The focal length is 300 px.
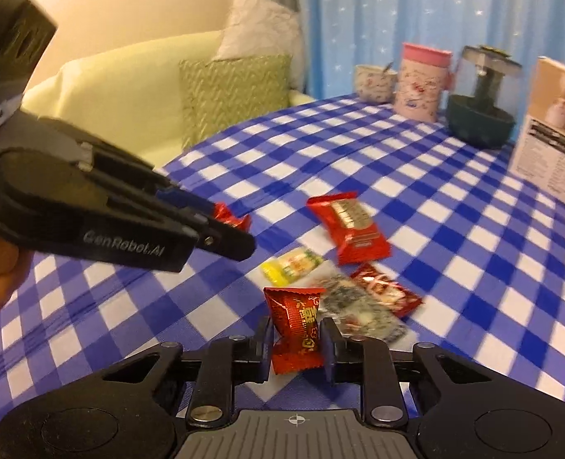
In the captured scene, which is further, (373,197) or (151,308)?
(373,197)

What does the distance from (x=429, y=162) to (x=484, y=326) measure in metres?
0.238

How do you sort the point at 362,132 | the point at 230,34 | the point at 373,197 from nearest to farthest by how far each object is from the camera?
the point at 373,197
the point at 362,132
the point at 230,34

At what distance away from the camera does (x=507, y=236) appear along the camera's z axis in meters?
0.244

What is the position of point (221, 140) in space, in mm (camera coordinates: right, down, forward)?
(-85, -125, 415)

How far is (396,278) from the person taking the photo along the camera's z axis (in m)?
0.218

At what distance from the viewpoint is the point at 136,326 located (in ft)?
0.630

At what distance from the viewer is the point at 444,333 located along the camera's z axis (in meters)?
0.177

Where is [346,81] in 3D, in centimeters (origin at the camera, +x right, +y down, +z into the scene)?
(23.5, -56.5, 106.3)

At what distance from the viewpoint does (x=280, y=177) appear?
329 millimetres

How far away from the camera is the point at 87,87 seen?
90.8cm

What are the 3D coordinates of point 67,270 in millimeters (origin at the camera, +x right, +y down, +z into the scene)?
(-200, 34, 235)

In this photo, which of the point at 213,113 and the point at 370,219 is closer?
the point at 370,219

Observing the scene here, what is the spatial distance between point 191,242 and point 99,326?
0.476ft

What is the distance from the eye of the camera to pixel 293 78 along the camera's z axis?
1.177 metres

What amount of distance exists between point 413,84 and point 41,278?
1.919 ft

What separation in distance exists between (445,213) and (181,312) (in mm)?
250

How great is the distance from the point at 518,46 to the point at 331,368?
0.769 m

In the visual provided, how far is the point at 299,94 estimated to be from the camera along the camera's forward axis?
1.174 metres

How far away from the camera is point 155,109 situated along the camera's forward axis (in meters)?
1.078

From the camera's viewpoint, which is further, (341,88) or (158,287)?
(341,88)

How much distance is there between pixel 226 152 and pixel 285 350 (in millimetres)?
305

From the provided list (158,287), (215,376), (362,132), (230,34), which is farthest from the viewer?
(230,34)
